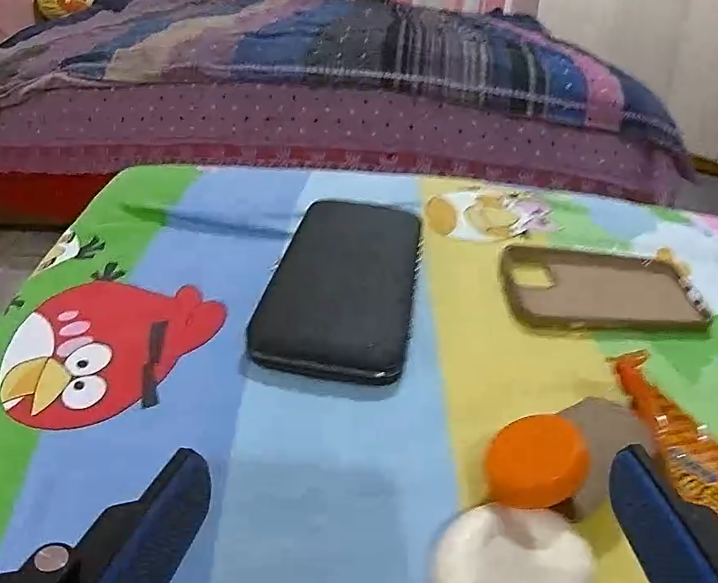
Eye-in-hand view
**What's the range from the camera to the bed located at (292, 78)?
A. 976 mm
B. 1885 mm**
A

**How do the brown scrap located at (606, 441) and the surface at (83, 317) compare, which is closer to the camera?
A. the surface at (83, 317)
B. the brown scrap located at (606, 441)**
B

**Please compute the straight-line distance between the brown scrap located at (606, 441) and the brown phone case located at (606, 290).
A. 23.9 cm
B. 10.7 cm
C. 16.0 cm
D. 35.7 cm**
C

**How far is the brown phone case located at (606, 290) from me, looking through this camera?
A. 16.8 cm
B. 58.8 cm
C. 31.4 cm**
C

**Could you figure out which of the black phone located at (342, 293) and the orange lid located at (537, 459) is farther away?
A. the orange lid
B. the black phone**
B

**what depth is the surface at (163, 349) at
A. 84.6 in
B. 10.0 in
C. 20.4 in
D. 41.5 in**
B

